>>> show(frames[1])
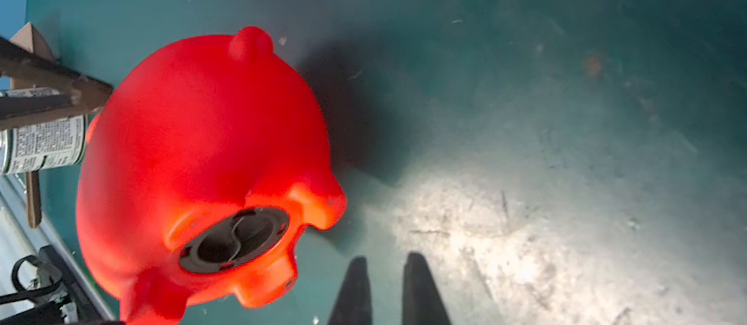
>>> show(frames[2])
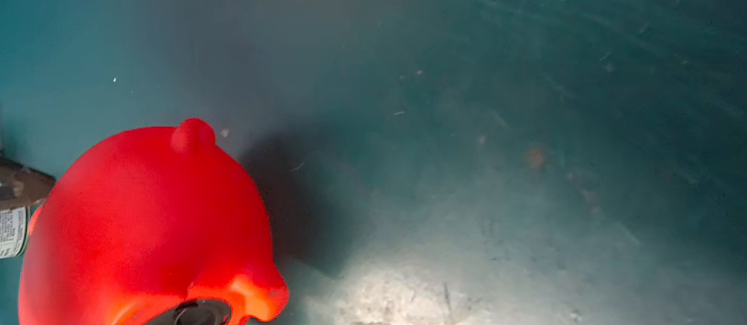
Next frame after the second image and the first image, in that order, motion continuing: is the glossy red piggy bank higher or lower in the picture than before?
higher
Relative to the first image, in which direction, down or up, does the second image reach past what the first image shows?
up
